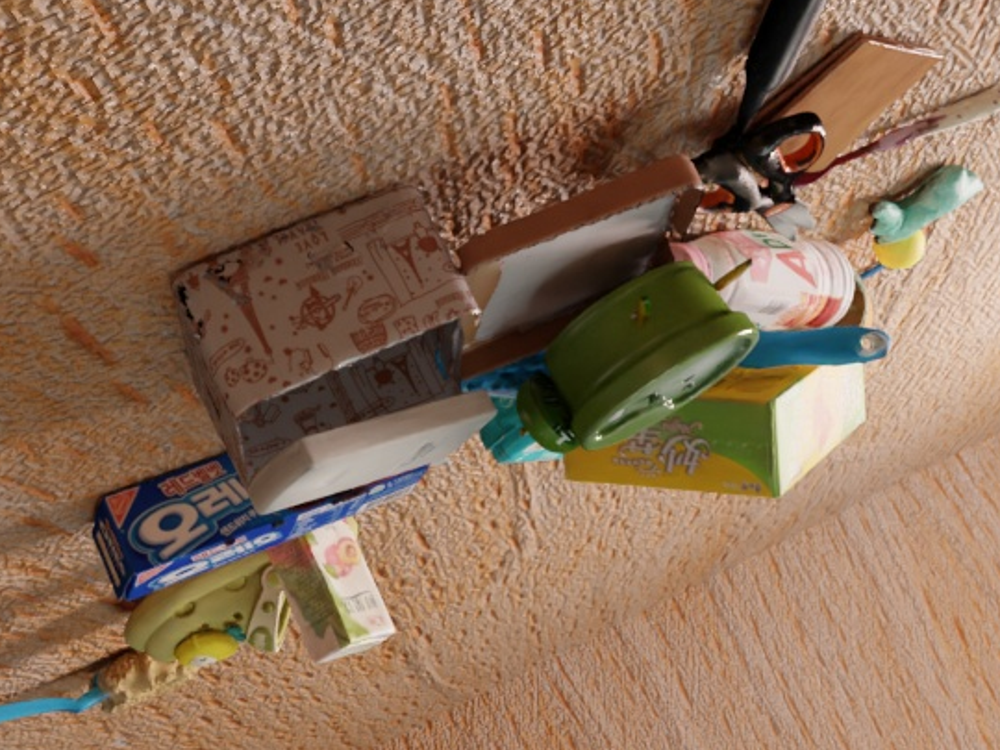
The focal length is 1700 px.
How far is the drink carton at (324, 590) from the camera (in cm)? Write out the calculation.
Opposite edges: (311, 531), (359, 652)
Actual span across the view: about 9.3 cm
Span in the image = sqrt((359 - 311)^2 + (652 - 531)^2) = 130 px
Depth = focal length * actual span / span in the image = 1700 * 9.3 / 130 = 121.6 cm
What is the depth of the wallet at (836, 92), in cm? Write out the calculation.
Opposite edges: (807, 167), (927, 48)
Actual span across the view: about 9.8 cm
Span in the image = sqrt((927 - 807)^2 + (167 - 48)^2) = 169 px
Depth = focal length * actual span / span in the image = 1700 * 9.8 / 169 = 98.6 cm
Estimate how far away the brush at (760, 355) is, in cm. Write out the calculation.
Opposite edges: (463, 380), (890, 340)
Actual span across the view: about 27.4 cm
Span in the image = sqrt((890 - 463)^2 + (380 - 340)^2) = 429 px
Depth = focal length * actual span / span in the image = 1700 * 27.4 / 429 = 108.6 cm
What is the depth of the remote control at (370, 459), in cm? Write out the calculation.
Opposite edges: (247, 486), (494, 410)
Actual span across the view: about 13.2 cm
Span in the image = sqrt((494 - 247)^2 + (486 - 410)^2) = 258 px
Depth = focal length * actual span / span in the image = 1700 * 13.2 / 258 = 87.0 cm
